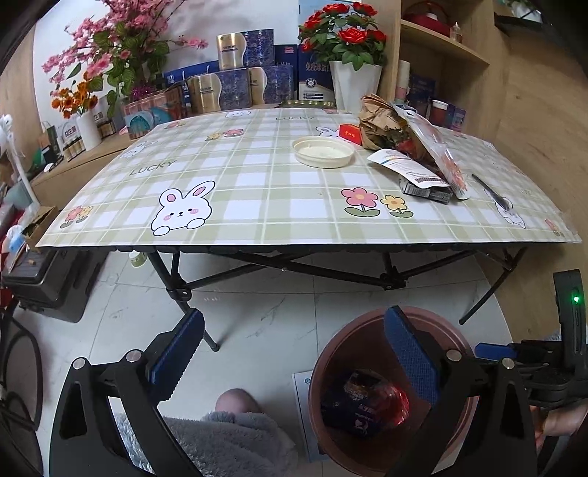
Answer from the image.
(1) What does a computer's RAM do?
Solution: It temporarily holds the data and programs that the computer is currently using.
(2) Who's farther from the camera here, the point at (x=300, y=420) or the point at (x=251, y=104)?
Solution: The point at (x=251, y=104)
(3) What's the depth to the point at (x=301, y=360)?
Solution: Approx. 568 mm
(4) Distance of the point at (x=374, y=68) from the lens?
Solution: Approx. 505 mm
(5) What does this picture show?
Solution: It shows a folding table with a checked, bunny-patterned cloth in a room with flowers and boxes, seen above a brown bin and black gripper jaws.
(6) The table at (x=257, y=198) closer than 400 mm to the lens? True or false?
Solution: True
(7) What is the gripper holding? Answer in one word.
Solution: Nothing
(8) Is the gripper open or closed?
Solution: The visible jaws are open.
